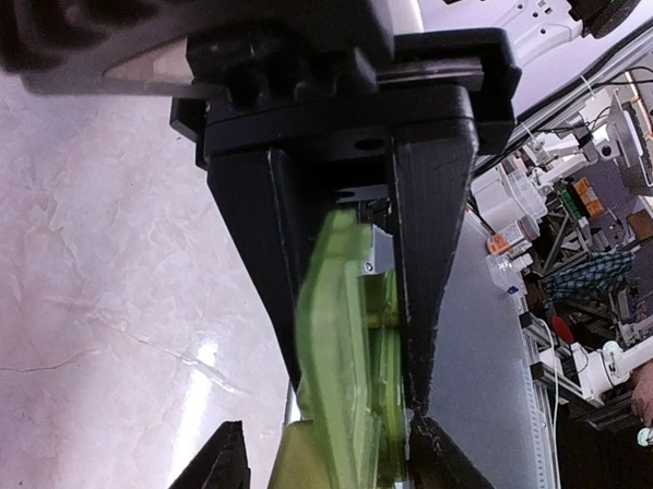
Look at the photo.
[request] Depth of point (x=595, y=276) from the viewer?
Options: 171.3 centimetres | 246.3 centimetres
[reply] 246.3 centimetres
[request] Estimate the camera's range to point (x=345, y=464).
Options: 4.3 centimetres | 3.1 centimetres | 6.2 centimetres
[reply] 6.2 centimetres
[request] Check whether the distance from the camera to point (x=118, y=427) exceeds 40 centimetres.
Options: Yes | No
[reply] No
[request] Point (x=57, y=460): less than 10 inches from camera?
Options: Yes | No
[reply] Yes
